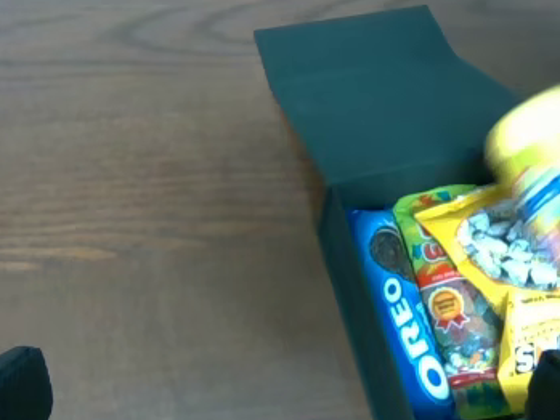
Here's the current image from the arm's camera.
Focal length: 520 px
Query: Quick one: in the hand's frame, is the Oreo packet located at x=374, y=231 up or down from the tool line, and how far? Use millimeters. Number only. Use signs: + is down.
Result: +128
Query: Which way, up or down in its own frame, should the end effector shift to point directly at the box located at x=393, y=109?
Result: down
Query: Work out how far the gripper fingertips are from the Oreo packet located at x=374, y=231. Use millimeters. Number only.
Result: 306
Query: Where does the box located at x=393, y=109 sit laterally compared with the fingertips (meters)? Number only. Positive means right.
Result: +0.096
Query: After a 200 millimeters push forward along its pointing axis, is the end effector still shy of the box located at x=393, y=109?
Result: yes
